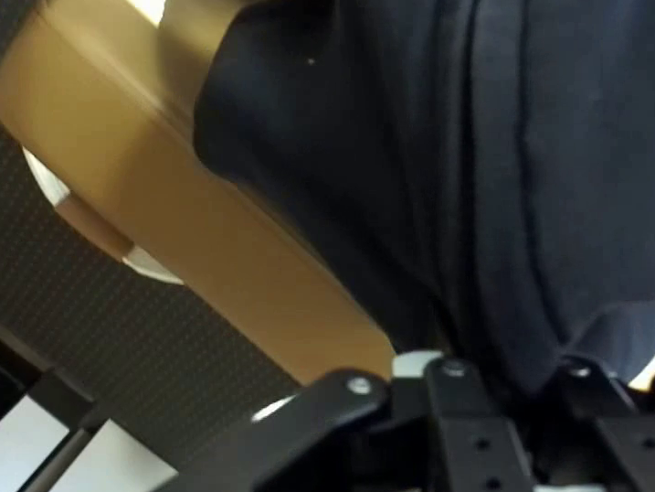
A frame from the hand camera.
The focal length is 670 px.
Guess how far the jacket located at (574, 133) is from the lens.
5.0 in
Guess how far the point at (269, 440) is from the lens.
4.1 in
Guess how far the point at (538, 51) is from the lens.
5.0 in
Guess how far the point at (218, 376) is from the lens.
55.6 in
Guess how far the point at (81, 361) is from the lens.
59.2 in
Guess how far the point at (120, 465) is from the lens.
59.8 in
